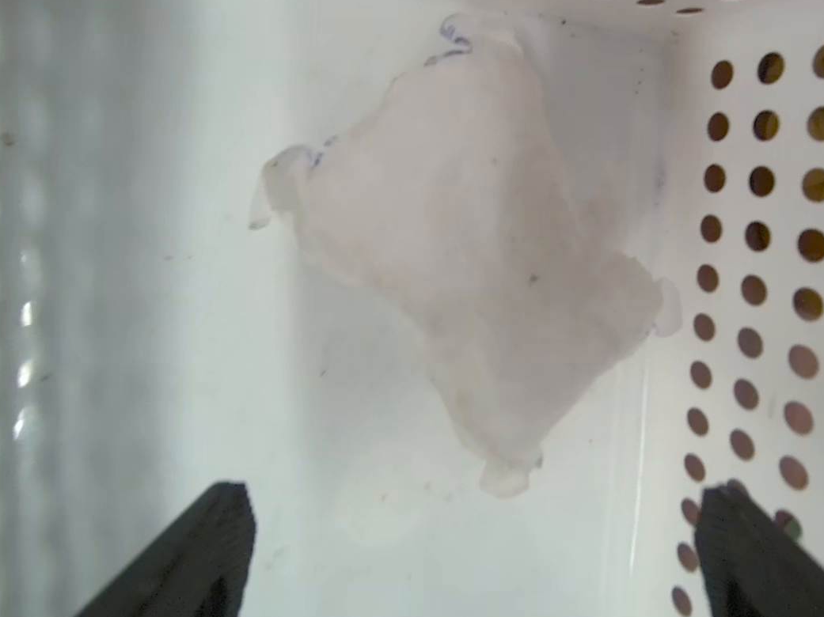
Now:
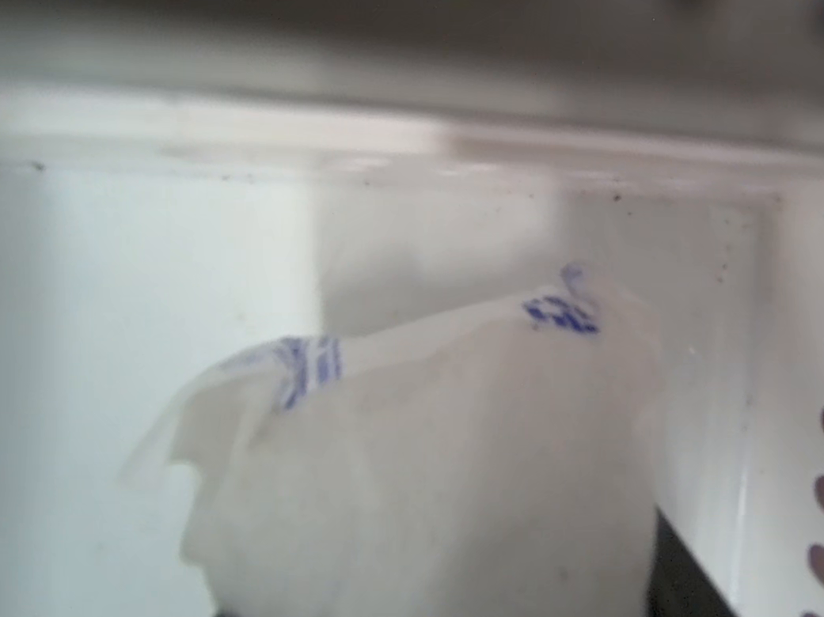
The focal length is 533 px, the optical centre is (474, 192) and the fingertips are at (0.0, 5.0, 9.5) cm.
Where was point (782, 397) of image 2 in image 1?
[680, 173]
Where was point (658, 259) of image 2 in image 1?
[587, 68]
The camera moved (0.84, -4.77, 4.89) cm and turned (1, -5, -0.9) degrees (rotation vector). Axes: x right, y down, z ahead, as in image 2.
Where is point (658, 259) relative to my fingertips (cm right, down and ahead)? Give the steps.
Match in image 1: (587, 68)
Lens distortion: small, but non-square pixels can throw off triangulation
Depth by eye ≈ 12.0 cm
Right of the camera = (x - centre x) × depth / focal length = (658 - 474) × 12.0 / 533 = 4.1 cm
Down from the camera = (y - centre y) × depth / focal length = (259 - 192) × 12.0 / 533 = 1.5 cm
From the fingertips = (right, down, depth) - fingertips = (4.1, 1.5, 12.0) - (0.0, 5.0, 9.5) = (4.1, -3.5, 2.5) cm
If I closed now, would that point be between the fingertips? no
